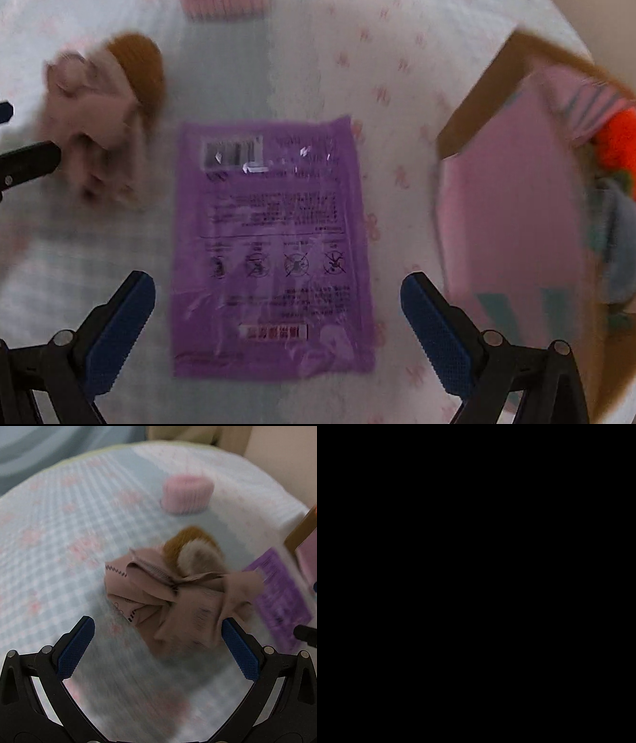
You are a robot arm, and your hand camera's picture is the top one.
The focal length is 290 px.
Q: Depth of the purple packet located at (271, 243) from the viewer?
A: roughly 14.9 centimetres
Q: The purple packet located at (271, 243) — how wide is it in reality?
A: roughly 10.3 centimetres
